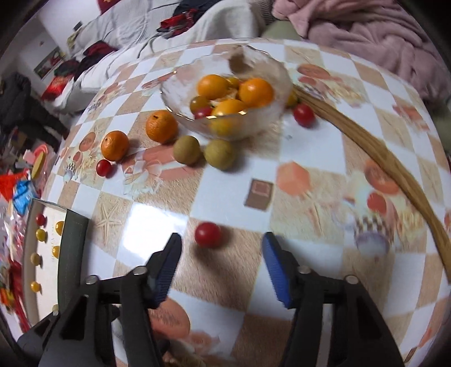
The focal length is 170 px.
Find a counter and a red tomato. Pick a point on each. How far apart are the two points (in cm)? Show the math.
Counter: pixel (158, 220), depth ≈ 15.0 cm
Red tomato: pixel (207, 235), depth ≈ 11.9 cm
Offset in the image plane ≈ 4.8 cm
Depth offset = 15.0 - 11.9 = 3.1 cm
Distance = √(offset in the image plane² + depth offset²) = √(4.8² + 3.1²) = 5.7 cm
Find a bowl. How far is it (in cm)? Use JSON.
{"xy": [225, 93], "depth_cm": 16.2}
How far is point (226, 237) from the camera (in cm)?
13.2
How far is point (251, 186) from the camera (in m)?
0.143
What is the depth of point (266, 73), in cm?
16.0
